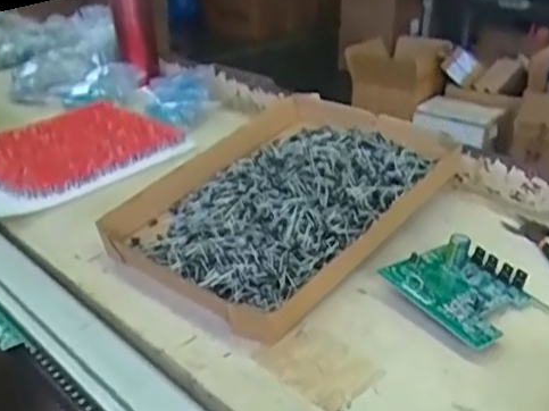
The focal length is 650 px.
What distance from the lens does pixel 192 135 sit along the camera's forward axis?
2.971 feet

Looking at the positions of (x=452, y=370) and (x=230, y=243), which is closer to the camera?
(x=452, y=370)

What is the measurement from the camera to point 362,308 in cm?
55.5

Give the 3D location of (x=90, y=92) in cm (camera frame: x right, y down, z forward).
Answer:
(-30.0, -18.4, 106.5)

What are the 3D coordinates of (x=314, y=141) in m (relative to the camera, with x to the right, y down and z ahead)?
(0.045, -0.073, 0.738)

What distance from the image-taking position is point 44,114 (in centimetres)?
112.3

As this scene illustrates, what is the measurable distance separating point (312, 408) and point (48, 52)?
0.845 m

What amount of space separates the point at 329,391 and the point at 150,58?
2.547 feet

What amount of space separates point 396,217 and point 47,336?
328mm

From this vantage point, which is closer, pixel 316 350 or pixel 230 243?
pixel 316 350

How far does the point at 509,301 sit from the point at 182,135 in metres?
0.507

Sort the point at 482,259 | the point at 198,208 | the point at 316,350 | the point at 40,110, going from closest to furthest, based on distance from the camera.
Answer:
1. the point at 316,350
2. the point at 482,259
3. the point at 198,208
4. the point at 40,110

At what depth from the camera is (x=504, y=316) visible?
53.6 centimetres

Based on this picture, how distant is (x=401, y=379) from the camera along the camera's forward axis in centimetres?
48.3

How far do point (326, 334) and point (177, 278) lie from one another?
0.480 feet

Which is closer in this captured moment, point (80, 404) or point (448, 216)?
point (80, 404)

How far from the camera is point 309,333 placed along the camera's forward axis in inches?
21.27

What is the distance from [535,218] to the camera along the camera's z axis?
0.663 m

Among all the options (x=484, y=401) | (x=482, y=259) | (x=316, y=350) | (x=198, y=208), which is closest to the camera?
(x=484, y=401)

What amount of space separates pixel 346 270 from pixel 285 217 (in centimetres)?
8.9

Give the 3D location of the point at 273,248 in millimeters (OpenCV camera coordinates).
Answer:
(-1, 38, 588)

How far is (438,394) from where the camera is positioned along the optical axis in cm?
46.5

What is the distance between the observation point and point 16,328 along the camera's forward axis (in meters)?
0.546
